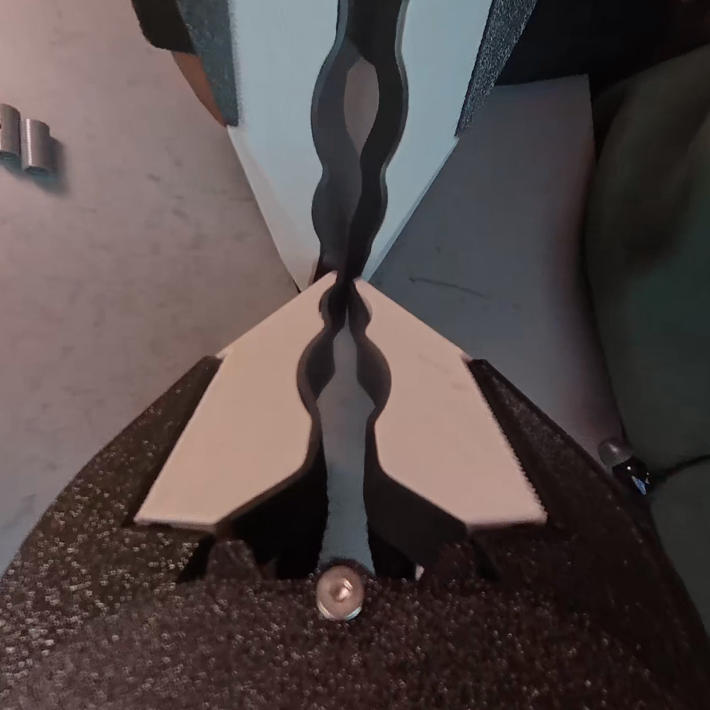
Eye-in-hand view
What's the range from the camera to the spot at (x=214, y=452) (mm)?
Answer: 76 mm
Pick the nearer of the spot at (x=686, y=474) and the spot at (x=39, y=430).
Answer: the spot at (x=39, y=430)
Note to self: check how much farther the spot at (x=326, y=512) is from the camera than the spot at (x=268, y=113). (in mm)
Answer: 51 mm
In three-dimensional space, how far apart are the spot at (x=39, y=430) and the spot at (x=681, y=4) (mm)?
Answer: 374 mm
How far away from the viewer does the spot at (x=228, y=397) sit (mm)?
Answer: 87 mm
